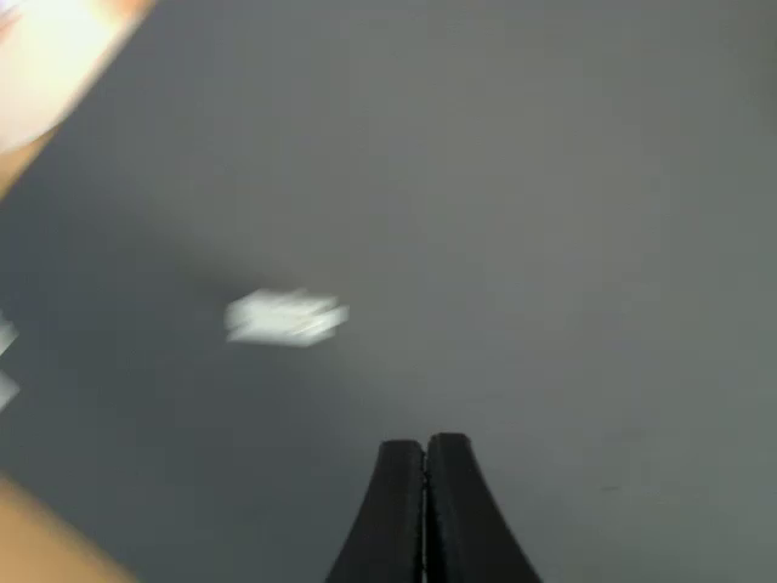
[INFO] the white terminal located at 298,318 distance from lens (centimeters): 24.0
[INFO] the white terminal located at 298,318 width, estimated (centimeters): 1.8
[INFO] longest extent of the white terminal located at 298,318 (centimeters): 4.1
